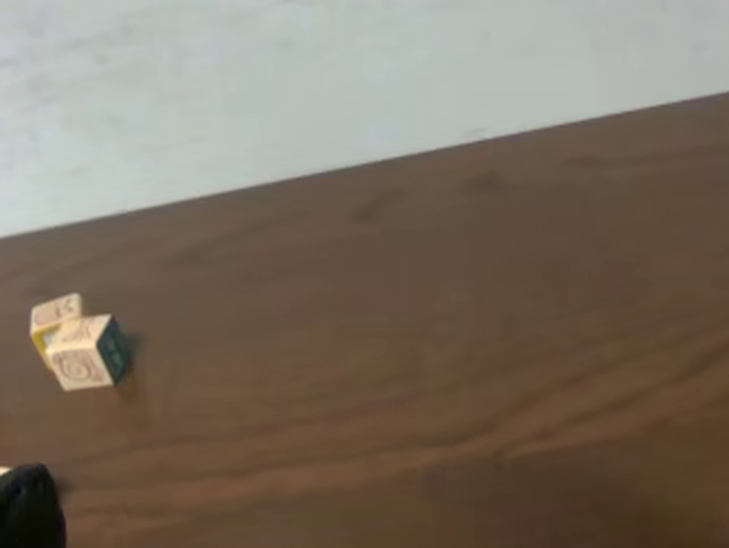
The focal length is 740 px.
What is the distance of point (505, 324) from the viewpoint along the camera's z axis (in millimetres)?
398

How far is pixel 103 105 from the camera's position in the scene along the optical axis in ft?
1.86

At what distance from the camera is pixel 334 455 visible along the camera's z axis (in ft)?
1.12

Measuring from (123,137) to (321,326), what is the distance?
258 millimetres

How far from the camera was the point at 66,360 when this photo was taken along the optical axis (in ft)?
1.36

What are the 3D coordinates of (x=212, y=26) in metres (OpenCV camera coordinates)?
(-0.110, -0.180, 0.538)

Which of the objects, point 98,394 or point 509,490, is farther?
point 98,394

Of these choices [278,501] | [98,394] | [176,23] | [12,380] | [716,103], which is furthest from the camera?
[716,103]

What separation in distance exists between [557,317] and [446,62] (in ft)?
0.83

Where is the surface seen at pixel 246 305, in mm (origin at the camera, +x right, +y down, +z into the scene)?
(-73, 20, 467)

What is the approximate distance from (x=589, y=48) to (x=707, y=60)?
0.331ft

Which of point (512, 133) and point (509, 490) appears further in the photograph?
point (512, 133)

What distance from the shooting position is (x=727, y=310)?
36.8 cm

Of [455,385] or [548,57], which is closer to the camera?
[455,385]

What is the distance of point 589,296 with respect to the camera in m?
0.40

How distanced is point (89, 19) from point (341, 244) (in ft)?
0.80

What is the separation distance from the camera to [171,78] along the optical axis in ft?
1.83

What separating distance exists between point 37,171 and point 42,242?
0.187 ft

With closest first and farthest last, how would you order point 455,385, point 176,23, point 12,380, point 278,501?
1. point 278,501
2. point 455,385
3. point 12,380
4. point 176,23

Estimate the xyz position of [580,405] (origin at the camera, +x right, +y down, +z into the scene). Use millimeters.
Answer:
(100, 61, 335)

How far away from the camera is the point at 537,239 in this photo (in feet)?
1.52

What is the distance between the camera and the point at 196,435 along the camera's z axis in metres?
0.37

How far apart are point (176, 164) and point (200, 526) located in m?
0.34
